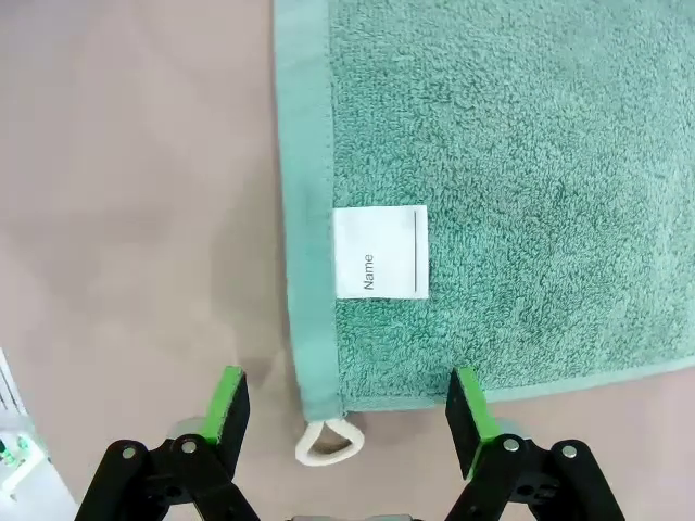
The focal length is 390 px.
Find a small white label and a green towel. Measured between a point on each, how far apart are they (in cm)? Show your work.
Small white label: pixel (382, 249), depth ~ 13.4 cm
Green towel: pixel (534, 119), depth ~ 12.0 cm
Difference across the image ~ 7.0 cm
Depth difference = 13.4 - 12.0 = 1.4 cm
Distance = sqrt(difference across the image**2 + depth difference**2) = sqrt(7.0**2 + 1.4**2) = 7.1 cm
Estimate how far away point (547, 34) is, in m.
0.111
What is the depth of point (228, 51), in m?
0.116
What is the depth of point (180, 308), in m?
0.143
